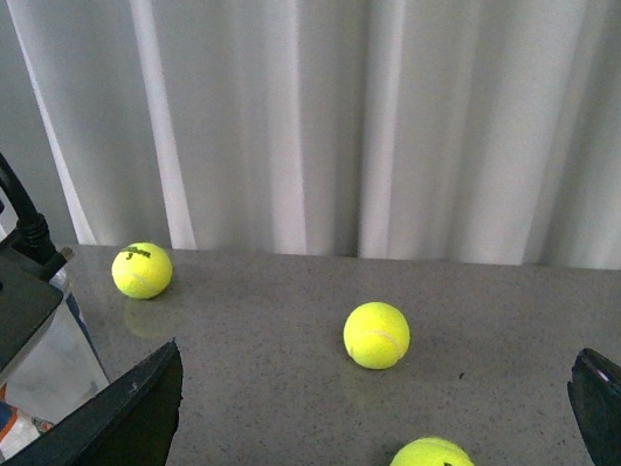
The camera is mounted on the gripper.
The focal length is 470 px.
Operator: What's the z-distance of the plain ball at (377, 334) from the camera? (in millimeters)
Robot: 448 mm
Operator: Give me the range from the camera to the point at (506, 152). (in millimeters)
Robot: 595 mm
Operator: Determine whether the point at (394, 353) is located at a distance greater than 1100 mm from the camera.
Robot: no
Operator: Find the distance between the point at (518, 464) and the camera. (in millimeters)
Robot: 375 mm
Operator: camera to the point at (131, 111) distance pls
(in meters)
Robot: 0.637 m
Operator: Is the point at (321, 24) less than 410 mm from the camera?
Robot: no
